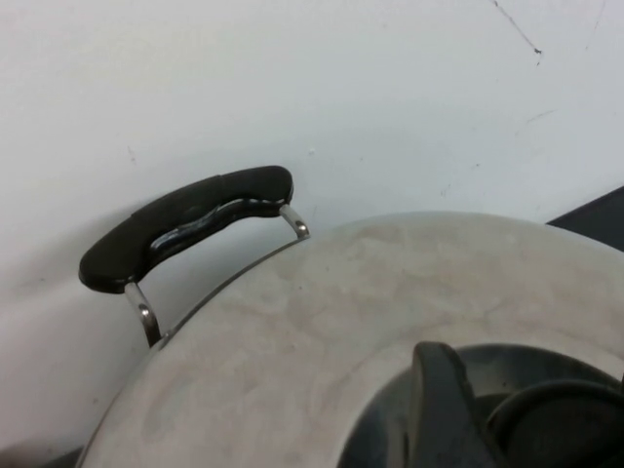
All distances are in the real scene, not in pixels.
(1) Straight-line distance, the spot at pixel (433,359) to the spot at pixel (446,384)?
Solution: 1.0 centimetres
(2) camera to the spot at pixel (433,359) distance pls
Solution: 10.3 centimetres
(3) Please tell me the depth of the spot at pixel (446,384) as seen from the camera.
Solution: 9.3 centimetres
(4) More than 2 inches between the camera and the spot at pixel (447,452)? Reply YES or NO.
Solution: YES
